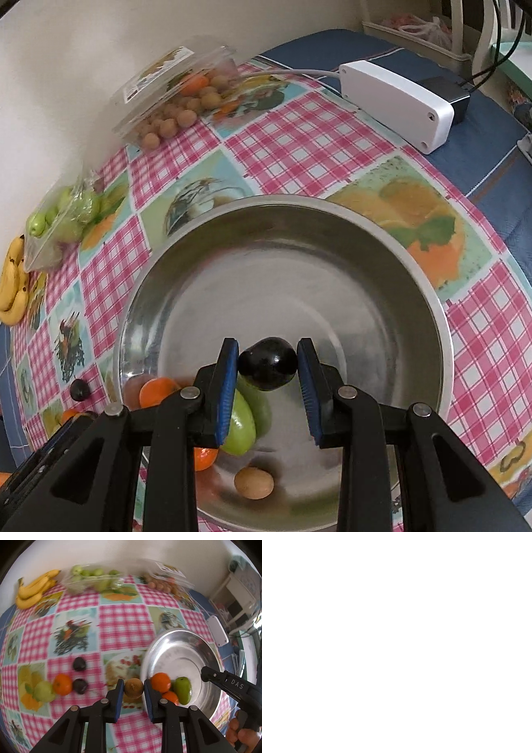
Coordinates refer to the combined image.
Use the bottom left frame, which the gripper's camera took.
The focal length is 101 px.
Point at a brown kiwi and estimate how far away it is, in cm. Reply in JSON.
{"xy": [133, 690], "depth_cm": 10.7}
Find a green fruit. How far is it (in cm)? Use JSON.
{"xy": [182, 690], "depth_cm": 15.5}
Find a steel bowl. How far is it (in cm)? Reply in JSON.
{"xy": [203, 644], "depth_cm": 21.3}
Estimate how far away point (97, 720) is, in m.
0.055
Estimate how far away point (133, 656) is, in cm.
19.2
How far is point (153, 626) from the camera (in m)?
0.226
